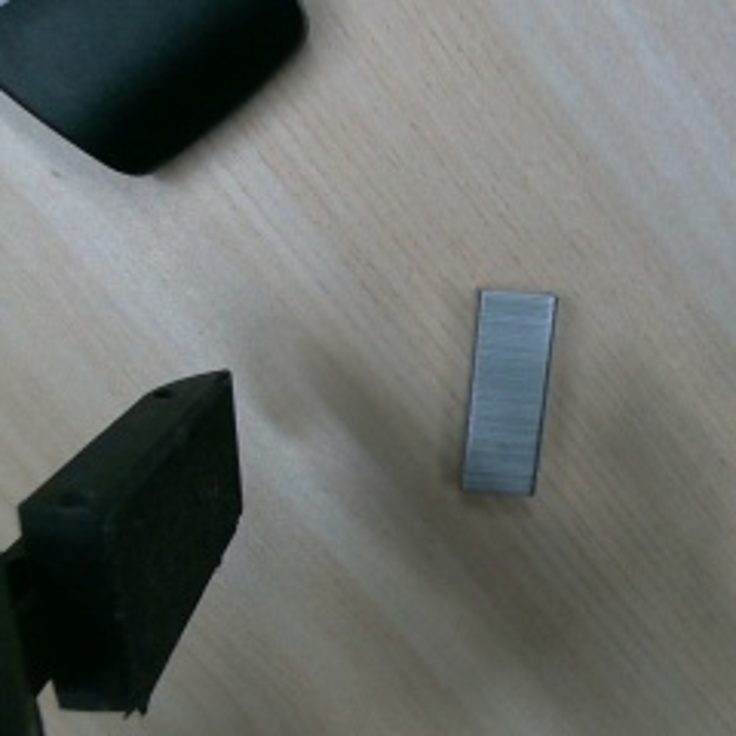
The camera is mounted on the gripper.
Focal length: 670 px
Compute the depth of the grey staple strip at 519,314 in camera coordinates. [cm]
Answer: 11.3 cm
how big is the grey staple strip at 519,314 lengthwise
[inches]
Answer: 1.4 in
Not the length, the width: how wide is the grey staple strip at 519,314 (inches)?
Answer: 0.5 in
